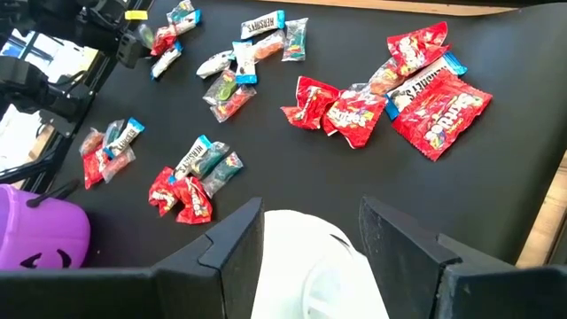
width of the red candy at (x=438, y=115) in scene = 8.3 centimeters
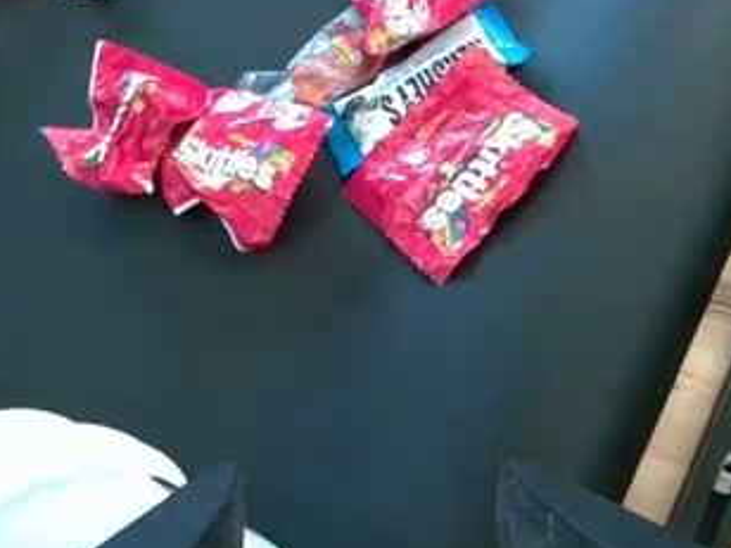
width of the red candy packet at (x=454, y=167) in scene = 8.0 centimeters
